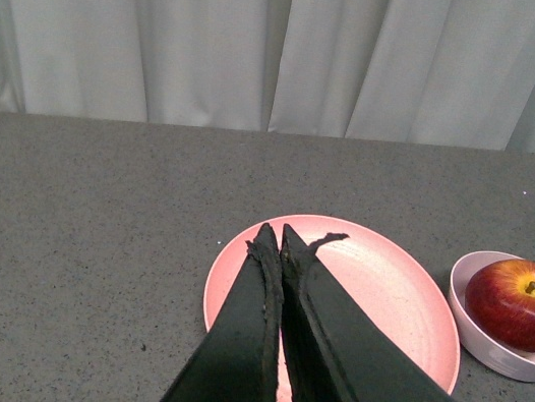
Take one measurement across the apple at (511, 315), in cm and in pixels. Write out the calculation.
Actual size ≈ 7.4 cm
Edges: (511, 260), (511, 347)
Size in pixels = 347 − 260 = 87 px
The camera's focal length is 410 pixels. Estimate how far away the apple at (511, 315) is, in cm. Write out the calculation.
Distance = focal length × actual size / size in pixels = 410 × 7.4 / 87 = 34.9 cm
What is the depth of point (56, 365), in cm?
34.0
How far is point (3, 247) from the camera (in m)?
0.44
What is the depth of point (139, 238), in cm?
46.3
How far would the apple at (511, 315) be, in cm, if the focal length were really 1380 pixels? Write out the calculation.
Distance = focal length × actual size / size in pixels = 1380 × 7.4 / 87 = 117.4 cm
